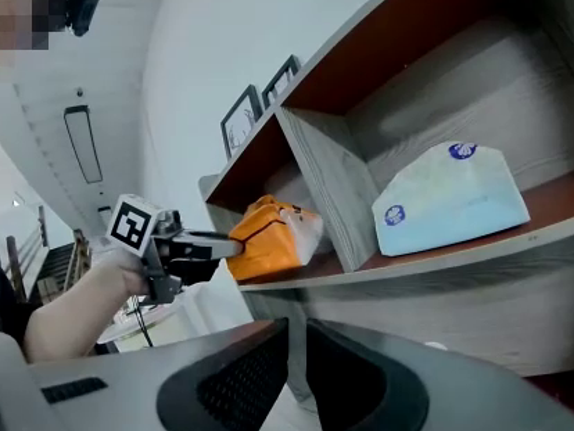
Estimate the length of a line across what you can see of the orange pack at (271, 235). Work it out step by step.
Physical size ≈ 12.2 cm
Edge pixels: (260, 275), (281, 202)
Size in pixels = √((281 - 260)² + (275 - 202)²) = 76 px
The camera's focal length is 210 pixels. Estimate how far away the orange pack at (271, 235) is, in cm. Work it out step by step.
Distance from the camera = focal length × physical size / size in pixels = 210 × 12.2 / 76 = 33.7 cm
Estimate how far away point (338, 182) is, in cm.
24.5
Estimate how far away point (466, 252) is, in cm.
13.8
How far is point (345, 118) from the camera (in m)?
0.309
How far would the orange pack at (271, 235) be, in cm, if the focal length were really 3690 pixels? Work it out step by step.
Distance from the camera = focal length × physical size / size in pixels = 3690 × 12.2 / 76 = 592.3 cm
